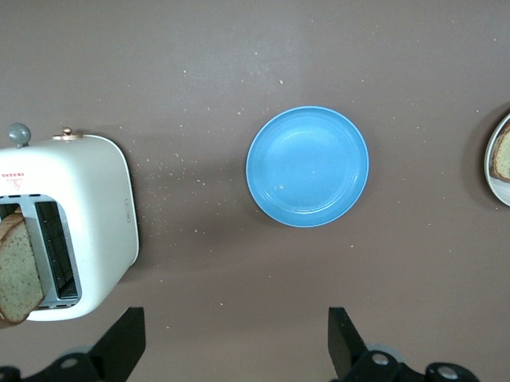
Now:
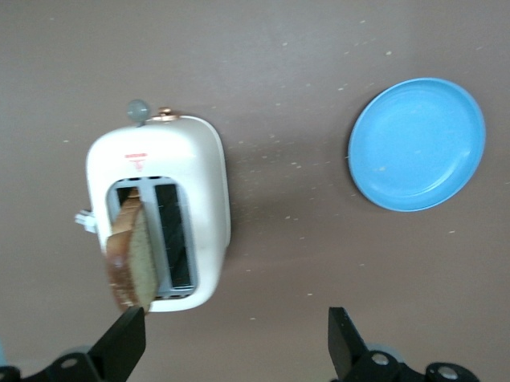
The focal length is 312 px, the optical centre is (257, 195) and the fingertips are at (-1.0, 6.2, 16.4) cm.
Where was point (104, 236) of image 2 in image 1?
out of view
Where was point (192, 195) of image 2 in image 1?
[71, 212]
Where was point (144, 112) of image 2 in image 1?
[24, 135]
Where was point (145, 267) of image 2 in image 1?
[20, 279]
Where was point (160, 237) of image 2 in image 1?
[44, 250]
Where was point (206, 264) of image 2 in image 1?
[89, 276]
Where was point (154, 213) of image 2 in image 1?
[38, 227]
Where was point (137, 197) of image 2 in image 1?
[20, 212]
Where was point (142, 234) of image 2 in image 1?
[20, 248]
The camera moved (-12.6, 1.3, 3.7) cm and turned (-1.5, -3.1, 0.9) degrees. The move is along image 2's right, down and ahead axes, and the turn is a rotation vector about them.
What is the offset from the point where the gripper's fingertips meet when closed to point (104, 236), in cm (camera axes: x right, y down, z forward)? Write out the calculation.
Match in image 1: out of view, so can't triangulate
Estimated depth ~ 34.4 cm
Right of the camera = (x - centre x) * depth / focal length = (104 - 257) * 34.4 / 312 = -16.9 cm
Down from the camera = (y - centre y) * depth / focal length = (236 - 195) * 34.4 / 312 = 4.5 cm
Offset = (right, down, depth) - fingertips = (-16.9, 4.5, 34.4) - (-1.0, 6.2, 16.4) = (-15.9, -1.7, 18.0) cm
Is that point where the fingertips would close? no
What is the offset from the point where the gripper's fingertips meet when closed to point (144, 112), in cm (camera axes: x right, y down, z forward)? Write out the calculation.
Match in image 1: (24, 135)
Lens distortion: small
With the camera's turn undone = (24, 135) rotated by (1.5, 3.1, -0.9) degrees = (47, 132)
Parallax in x = 47 - 144 = -97 px
Pixels from centre = 47 - 257 = -210 px
Depth = (focal length * move right - pixels from centre * move ahead) / parallax = (312 * (-12.6) - (-210) * 3.7) / (-97) = (-3931.2 - (-777)) / (-97) = -3154.2 / (-97) = 32.5 cm
Right of the camera = (x - centre x) * depth / focal length = (144 - 257) * 32.5 / 312 = -11.8 cm
Down from the camera = (y - centre y) * depth / focal length = (112 - 195) * 32.5 / 312 = -8.6 cm
Offset = (right, down, depth) - fingertips = (-11.8, -8.6, 32.5) - (-1.0, 6.2, 16.4) = (-10.8, -14.8, 16.1) cm
Is that point where the fingertips would close? no
